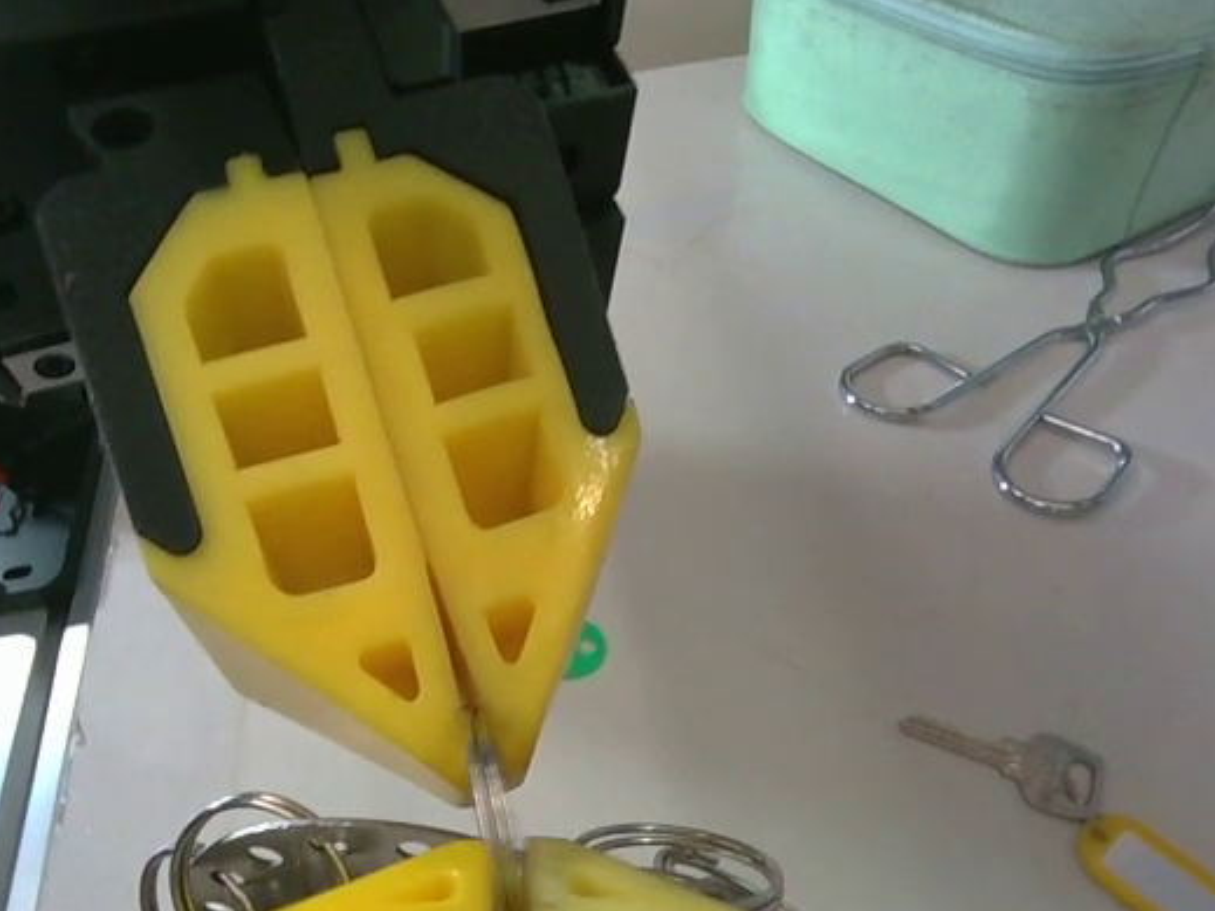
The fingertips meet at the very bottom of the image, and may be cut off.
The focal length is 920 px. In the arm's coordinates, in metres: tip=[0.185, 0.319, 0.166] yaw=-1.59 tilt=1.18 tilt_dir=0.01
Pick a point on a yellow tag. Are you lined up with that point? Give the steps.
Yellow tag: at (1169, 891)
Where the gripper would land if lowered vertically: below the picture
Gap right in the picture ≈ 0.155 m
Gap up in the picture ≈ 0.052 m
Picture right, in the arm's axes = (cos(yaw), sin(yaw)) = (cos(-1.59), sin(-1.59)) = (-0.019, -1.000)
Picture up, in the arm's axes = (-sin(yaw), cos(yaw)) = (1.000, -0.019)
Move = gap right × picture right + gap up × picture up = 0.155 × (-0.019, -1.000) + 0.052 × (1.000, -0.019) = (0.049, -0.156) m
Target = tip + move = (0.185, 0.319) + (0.049, -0.156) = (0.234, 0.163) m
Length of the move = √(0.049² + (-0.156)²) = 0.164 m
Lined up (within 0.02 m)? 0.164 ≥ 0.02, so no
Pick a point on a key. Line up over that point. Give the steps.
Key: at (1021, 764)
Where the gripper would land if lowered vertically: below the picture
Gap right in the picture ≈ 0.132 m
Gap up in the picture ≈ 0.089 m
Picture right, in the arm's axes = (cos(yaw), sin(yaw)) = (cos(-1.59), sin(-1.59)) = (-0.019, -1.000)
Picture up, in the arm's axes = (-sin(yaw), cos(yaw)) = (1.000, -0.019)
Move = gap right × picture right + gap up × picture up = 0.132 × (-0.019, -1.000) + 0.089 × (1.000, -0.019) = (0.086, -0.134) m
Target = tip + move = (0.185, 0.319) + (0.086, -0.134) = (0.271, 0.185) m
Length of the move = √(0.086² + (-0.134)²) = 0.159 m
Lined up before moving (within 0.02 m)? 0.159 ≥ 0.02, so no
